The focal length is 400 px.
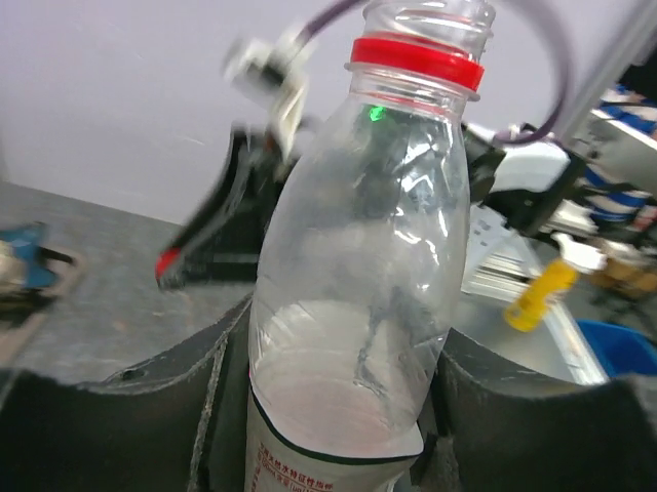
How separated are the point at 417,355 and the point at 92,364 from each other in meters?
0.60

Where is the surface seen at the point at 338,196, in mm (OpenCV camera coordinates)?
(1, -11, 86)

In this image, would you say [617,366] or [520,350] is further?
[617,366]

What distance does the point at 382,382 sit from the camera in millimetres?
85

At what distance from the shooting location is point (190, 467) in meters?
0.07

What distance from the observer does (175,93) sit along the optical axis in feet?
2.31

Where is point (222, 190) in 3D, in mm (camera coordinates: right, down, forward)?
(-81, -41, 290)

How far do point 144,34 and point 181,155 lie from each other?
0.21 m

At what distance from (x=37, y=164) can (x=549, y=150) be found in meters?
0.89

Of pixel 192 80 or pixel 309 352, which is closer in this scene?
pixel 309 352

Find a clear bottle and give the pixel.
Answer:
(360,256)

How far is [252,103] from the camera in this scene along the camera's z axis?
0.72m

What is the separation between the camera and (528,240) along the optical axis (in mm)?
1247

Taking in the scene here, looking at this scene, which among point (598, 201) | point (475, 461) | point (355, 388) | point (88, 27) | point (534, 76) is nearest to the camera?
point (475, 461)

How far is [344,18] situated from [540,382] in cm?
68.4

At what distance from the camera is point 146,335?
60.6 centimetres

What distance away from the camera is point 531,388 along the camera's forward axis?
0.06m

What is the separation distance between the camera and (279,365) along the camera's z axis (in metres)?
0.09
